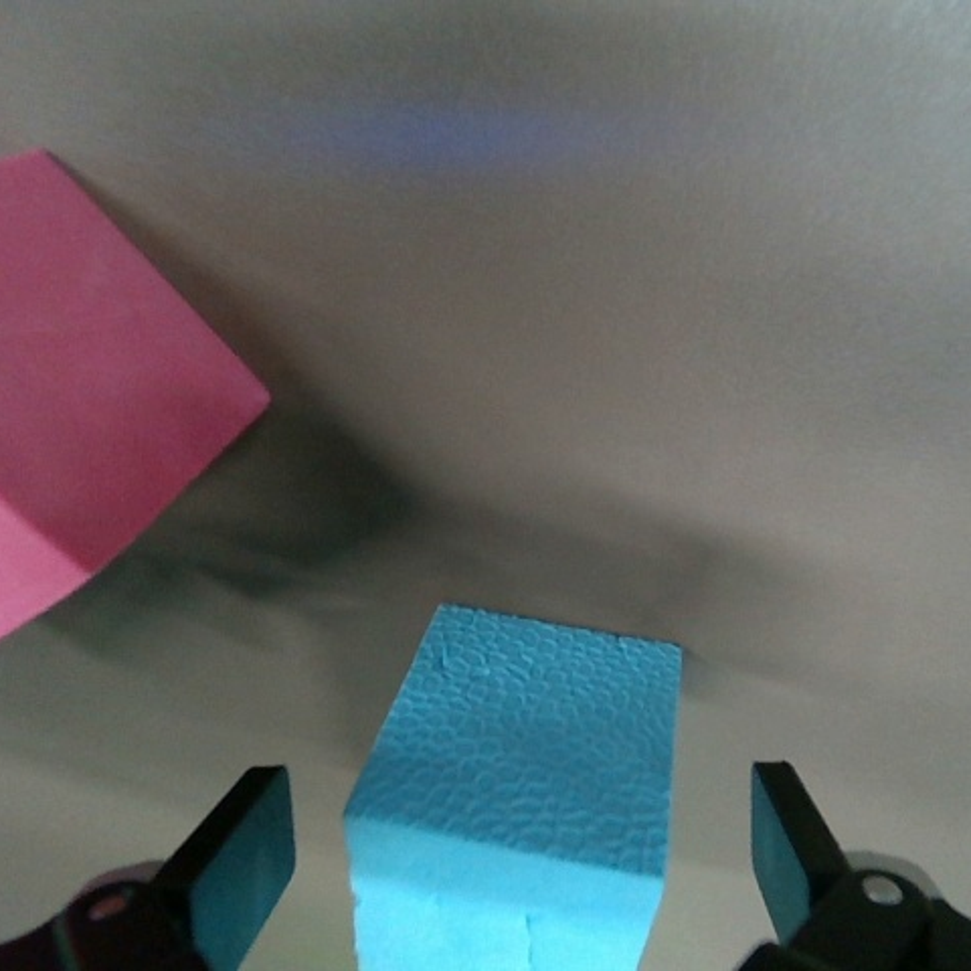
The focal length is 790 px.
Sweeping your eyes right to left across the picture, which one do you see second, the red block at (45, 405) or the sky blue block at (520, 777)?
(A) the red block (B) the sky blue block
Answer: (A)
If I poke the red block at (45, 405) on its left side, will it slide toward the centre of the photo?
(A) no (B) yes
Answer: (B)
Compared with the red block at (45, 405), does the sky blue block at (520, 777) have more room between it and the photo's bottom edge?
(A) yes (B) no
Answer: (B)
